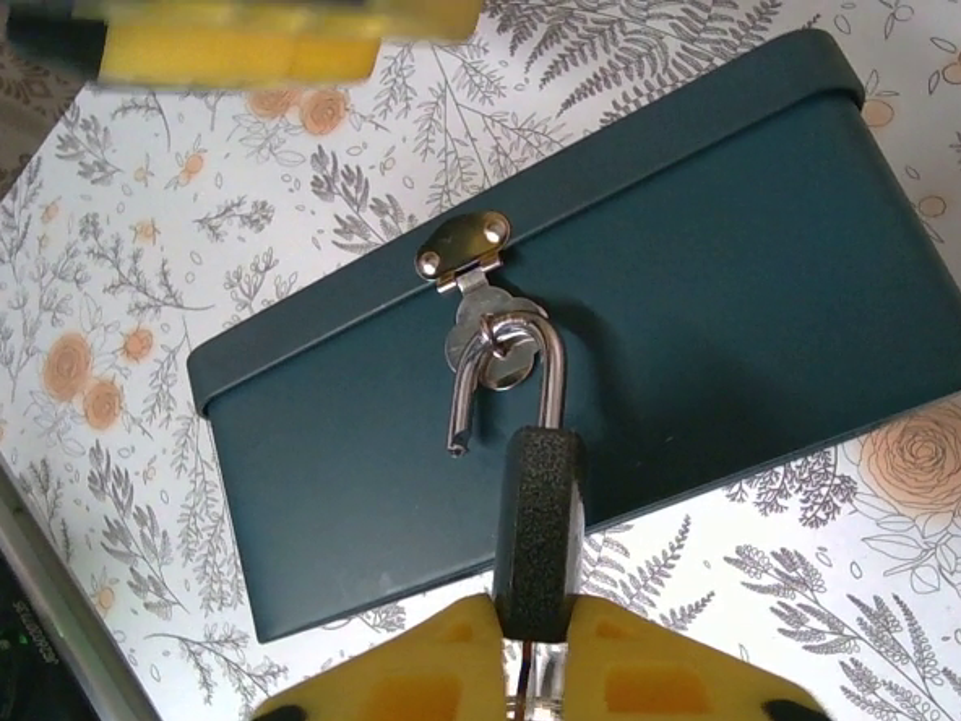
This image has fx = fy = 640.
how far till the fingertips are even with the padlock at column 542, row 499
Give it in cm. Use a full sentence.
In the gripper's forward direction, the gap from the tips to the padlock at column 542, row 499 measures 0.6 centimetres.

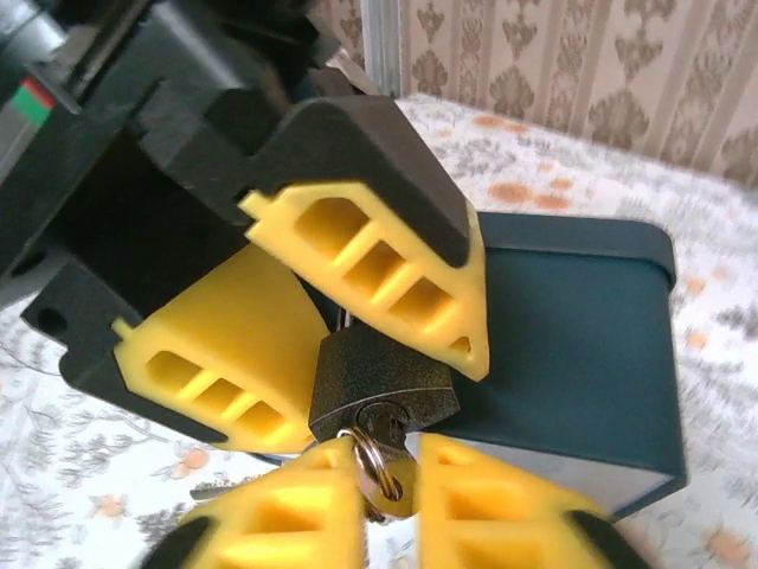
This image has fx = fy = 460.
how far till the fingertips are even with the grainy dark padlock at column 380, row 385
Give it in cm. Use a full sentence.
In the gripper's forward direction, the gap from the tips to the grainy dark padlock at column 380, row 385 measures 1.1 centimetres.

